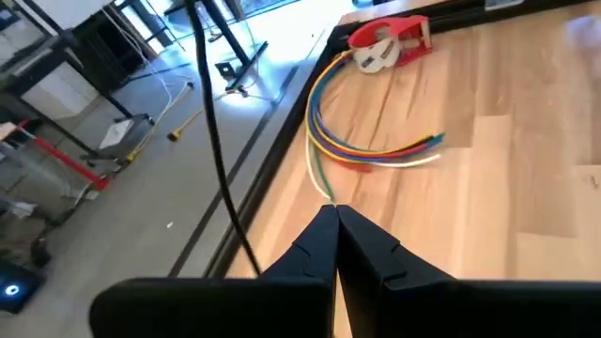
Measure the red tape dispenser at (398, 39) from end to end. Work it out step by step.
Actual size ≈ 12.5 cm
Endpoints: (354, 51), (429, 32)
Size in the image = √((429 − 354)² + (51 − 32)²) = 77 px
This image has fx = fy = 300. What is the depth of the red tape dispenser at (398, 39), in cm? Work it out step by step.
Depth = focal length × actual size / size in the image = 300 × 12.5 / 77 = 48.7 cm
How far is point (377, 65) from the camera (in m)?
0.529
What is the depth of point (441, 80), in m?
0.460
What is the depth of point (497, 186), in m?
0.320
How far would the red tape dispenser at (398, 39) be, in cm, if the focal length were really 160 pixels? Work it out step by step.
Depth = focal length × actual size / size in the image = 160 × 12.5 / 77 = 26.0 cm
